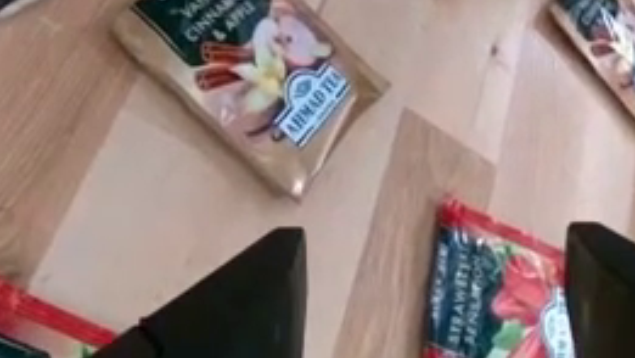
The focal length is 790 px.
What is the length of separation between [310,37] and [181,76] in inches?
1.93

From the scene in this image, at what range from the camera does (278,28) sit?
25.4cm

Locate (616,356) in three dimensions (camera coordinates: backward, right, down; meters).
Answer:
(-0.088, 0.034, 0.020)

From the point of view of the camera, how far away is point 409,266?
0.865 feet

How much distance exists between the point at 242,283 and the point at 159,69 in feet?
0.509

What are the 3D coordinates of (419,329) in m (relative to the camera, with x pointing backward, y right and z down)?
(-0.259, 0.034, 0.049)

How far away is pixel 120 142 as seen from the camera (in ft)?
0.730

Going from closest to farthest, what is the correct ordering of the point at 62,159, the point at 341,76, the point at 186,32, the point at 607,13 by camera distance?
the point at 62,159
the point at 186,32
the point at 341,76
the point at 607,13

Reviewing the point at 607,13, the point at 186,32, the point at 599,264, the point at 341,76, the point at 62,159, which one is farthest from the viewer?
the point at 607,13

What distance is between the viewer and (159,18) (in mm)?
236

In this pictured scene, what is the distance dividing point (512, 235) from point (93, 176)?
152 millimetres

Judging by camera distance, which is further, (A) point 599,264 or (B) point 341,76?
(B) point 341,76

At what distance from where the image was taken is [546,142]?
31.9 centimetres

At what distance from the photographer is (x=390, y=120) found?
277 millimetres

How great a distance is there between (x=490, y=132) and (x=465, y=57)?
3.1 cm

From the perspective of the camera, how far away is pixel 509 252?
0.939 feet

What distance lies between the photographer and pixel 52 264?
20.4 cm

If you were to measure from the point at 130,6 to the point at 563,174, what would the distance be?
0.184 meters

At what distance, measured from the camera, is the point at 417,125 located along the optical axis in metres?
0.283

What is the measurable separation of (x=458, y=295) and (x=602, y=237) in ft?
0.566

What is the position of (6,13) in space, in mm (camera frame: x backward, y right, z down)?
(-212, -82, -44)

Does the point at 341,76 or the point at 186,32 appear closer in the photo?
the point at 186,32

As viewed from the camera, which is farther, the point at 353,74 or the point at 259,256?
the point at 353,74
